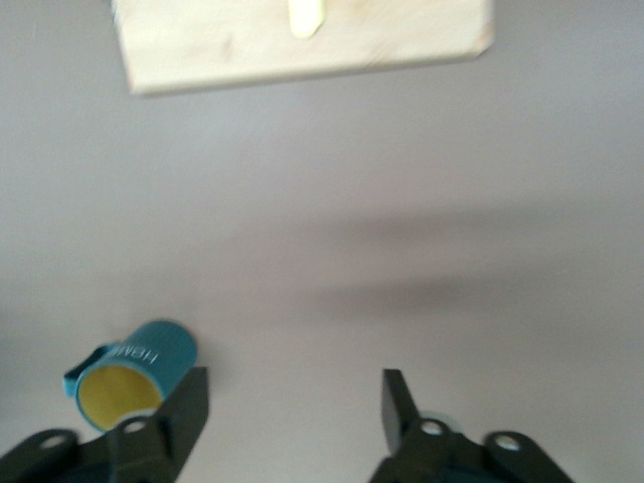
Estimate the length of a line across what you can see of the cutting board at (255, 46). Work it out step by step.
True size: about 34.9 cm
Edges: (121, 46), (487, 46)
Size in the image = 487 - 121 = 366 px
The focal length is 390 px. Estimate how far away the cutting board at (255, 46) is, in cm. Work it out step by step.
Distance from the camera = focal length * true size / size in the image = 390 * 34.9 / 366 = 37.2 cm
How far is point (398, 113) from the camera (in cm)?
38.0
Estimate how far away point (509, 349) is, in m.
0.432
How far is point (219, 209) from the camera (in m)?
0.408
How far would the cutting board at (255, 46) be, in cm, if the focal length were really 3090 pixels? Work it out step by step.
Distance from the camera = focal length * true size / size in the image = 3090 * 34.9 / 366 = 294.6 cm
